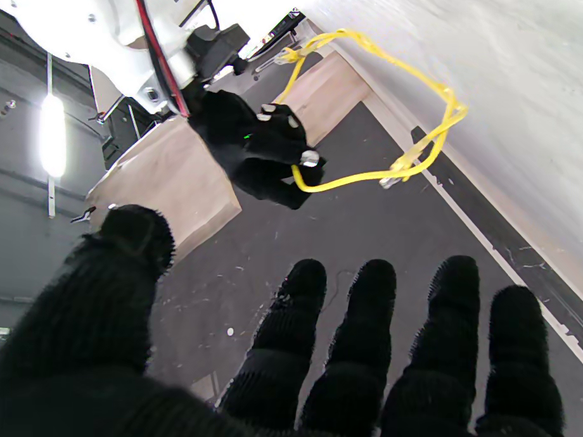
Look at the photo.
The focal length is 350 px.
[request] Camera-to-pixel (x=71, y=97) range?
[reply] ~3.506 m
[request] Camera-to-pixel (x=224, y=42) range?
[reply] ~0.282 m
[request] Camera-to-pixel (x=84, y=164) range?
[reply] ~3.157 m
